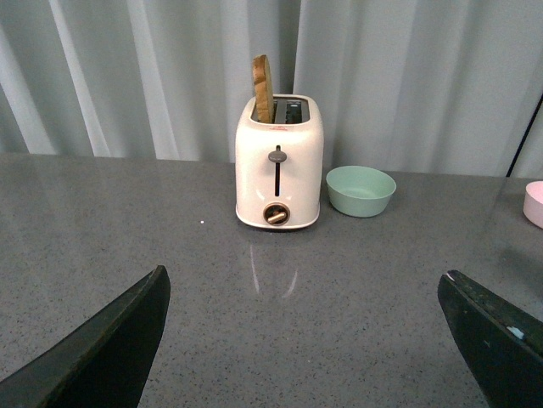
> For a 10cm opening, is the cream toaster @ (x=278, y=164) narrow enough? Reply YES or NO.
NO
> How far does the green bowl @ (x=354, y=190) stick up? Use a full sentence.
As it sits, the green bowl @ (x=354, y=190) is 4.8cm tall.
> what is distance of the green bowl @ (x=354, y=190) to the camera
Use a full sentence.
The green bowl @ (x=354, y=190) sits 65.1cm from the camera.
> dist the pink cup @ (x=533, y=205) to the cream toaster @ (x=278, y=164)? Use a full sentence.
The pink cup @ (x=533, y=205) and the cream toaster @ (x=278, y=164) sit about 44.8cm from each other.
